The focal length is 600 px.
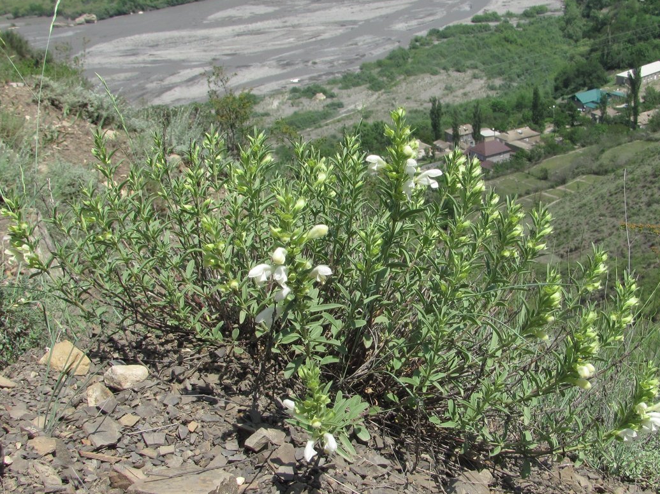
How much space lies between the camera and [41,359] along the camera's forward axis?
2.71 m

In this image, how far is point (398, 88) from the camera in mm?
42218

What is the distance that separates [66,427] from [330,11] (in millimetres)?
59747

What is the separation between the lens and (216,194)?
3929 mm

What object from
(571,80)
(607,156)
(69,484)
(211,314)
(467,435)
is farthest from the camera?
(571,80)

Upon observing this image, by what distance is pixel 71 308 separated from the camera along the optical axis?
3.15 meters

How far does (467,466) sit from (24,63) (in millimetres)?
9311

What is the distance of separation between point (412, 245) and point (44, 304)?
1794 millimetres

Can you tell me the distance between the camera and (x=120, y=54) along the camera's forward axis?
4441 centimetres

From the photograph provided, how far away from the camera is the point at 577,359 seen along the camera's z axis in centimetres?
205

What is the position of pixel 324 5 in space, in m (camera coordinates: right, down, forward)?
(-0.53, -23.79, 59.41)

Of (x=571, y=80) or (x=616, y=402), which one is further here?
(x=571, y=80)

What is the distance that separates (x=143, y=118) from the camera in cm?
785

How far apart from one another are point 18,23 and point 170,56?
37.0 ft

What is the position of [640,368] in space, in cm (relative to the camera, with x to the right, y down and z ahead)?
(168, 66, 320)

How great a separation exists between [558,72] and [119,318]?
5860cm

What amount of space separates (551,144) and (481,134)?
11823 mm

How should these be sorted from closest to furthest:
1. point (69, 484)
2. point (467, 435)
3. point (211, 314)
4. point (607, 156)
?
point (69, 484), point (467, 435), point (211, 314), point (607, 156)

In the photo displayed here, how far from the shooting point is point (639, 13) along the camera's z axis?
66.5m

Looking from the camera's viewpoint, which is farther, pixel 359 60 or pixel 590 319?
pixel 359 60

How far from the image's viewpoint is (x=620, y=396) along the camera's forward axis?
114 inches

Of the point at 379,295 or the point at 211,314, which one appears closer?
the point at 379,295

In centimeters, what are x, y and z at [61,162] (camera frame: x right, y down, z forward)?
(-230, -73, 525)
